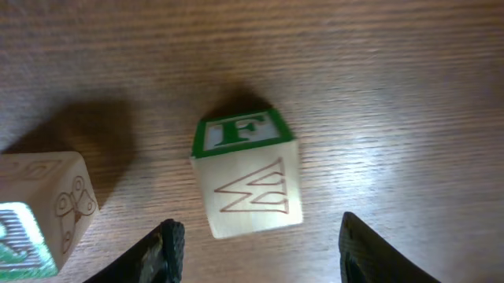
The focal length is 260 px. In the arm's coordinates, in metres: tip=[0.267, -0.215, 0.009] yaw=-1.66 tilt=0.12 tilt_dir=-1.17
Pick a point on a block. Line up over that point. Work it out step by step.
Block: at (48, 200)
Going straight down, the gripper lands at: (245, 199)
Error right in the image ≈ -0.063 m
Error up in the image ≈ 0.020 m
Image right, in the arm's axes = (cos(yaw), sin(yaw)) = (cos(-1.66), sin(-1.66)) = (-0.089, -0.996)
Image up, in the arm's axes = (-sin(yaw), cos(yaw)) = (0.996, -0.089)
Move = error right * image right + error up * image up = -0.063 * (-0.089, -0.996) + 0.020 * (0.996, -0.089) = (0.026, 0.061) m
New position = tip + move = (0.267, -0.215) + (0.026, 0.061) = (0.293, -0.154) m
Length of the move = sqrt(0.026^2 + 0.061^2) = 0.066 m
Lined up already (within 0.02 m)? 0.066 >= 0.02, so no
